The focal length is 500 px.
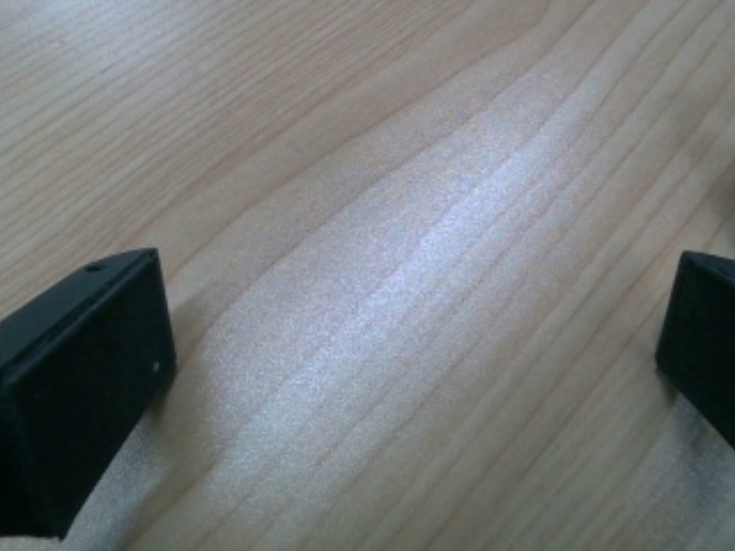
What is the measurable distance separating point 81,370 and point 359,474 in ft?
0.163

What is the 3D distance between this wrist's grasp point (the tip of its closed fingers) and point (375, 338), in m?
0.020

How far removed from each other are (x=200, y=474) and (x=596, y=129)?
11.4 centimetres

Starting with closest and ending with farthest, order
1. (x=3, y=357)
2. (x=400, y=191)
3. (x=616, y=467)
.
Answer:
(x=3, y=357) < (x=616, y=467) < (x=400, y=191)

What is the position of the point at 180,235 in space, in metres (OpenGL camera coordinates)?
(-0.040, 0.009, -0.109)

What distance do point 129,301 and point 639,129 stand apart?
0.381ft

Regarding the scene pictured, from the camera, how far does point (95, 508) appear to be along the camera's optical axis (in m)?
0.089

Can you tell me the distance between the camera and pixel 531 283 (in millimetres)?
103

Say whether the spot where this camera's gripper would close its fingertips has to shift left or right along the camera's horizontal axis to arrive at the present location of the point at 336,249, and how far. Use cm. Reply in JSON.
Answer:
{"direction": "left", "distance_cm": 2.0}

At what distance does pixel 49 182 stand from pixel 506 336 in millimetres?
106

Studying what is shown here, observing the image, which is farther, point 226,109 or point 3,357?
point 226,109

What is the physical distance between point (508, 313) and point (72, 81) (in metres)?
0.118

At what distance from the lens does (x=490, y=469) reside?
90 millimetres

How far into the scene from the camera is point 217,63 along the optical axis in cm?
12.7

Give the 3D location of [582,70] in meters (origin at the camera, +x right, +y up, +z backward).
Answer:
(0.055, 0.052, -0.125)

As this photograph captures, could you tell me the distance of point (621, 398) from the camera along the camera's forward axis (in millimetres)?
94

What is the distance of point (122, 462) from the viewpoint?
0.301 ft

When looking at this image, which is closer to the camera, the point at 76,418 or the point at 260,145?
the point at 76,418

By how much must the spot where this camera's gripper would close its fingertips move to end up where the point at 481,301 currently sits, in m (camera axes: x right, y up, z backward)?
(0.010, -0.003, 0.009)

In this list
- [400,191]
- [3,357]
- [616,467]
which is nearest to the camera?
[3,357]

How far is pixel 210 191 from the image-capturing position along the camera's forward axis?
11.2cm

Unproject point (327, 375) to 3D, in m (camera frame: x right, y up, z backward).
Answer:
(-0.008, -0.019, -0.097)

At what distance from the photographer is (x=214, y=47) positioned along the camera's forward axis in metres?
0.129

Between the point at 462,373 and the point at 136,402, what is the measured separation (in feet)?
0.187

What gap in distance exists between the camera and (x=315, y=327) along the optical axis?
3.95 inches

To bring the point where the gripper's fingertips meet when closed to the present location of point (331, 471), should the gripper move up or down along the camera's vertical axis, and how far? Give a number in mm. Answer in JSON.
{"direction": "down", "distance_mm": 33}

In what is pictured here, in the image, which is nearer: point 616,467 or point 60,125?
point 616,467
